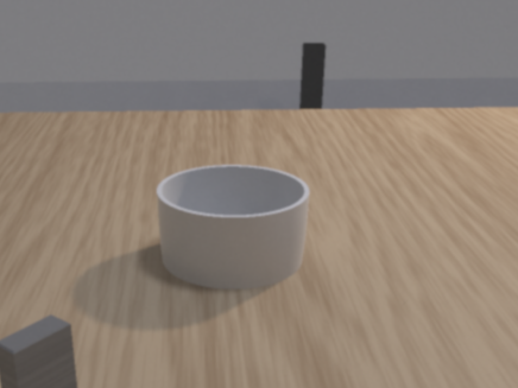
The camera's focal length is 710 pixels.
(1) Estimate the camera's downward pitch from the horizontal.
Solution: 20 deg
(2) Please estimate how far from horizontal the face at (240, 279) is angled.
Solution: 86 deg
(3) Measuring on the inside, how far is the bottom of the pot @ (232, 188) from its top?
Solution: 5 cm
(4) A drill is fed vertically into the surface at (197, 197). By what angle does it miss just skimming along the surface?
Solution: 2 deg
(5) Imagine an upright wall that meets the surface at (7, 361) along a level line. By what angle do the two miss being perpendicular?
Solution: 90 deg
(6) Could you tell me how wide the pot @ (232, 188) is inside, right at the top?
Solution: 10 cm
